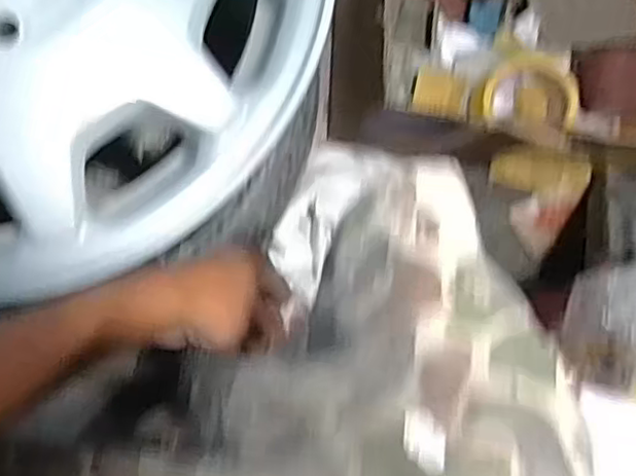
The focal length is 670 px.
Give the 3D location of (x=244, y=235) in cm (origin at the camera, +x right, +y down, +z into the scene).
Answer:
(-6.7, -0.4, 58.1)

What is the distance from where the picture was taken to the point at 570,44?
758 millimetres

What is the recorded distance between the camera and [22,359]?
0.302 m

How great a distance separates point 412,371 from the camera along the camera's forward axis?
22.2 cm

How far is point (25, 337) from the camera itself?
0.988ft

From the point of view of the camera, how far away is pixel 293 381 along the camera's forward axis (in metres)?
0.247

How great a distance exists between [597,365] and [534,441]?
419 mm

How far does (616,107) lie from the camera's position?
77.8cm

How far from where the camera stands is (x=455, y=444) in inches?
8.33

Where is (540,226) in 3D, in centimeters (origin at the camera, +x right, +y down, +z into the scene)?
(24.4, -1.9, 81.9)

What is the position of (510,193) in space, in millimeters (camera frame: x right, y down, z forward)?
(210, -55, 804)

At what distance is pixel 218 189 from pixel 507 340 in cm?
19.3

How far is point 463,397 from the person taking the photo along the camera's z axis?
0.718 feet

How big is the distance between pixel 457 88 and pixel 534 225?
0.182 m

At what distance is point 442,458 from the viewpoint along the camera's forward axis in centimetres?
21.0
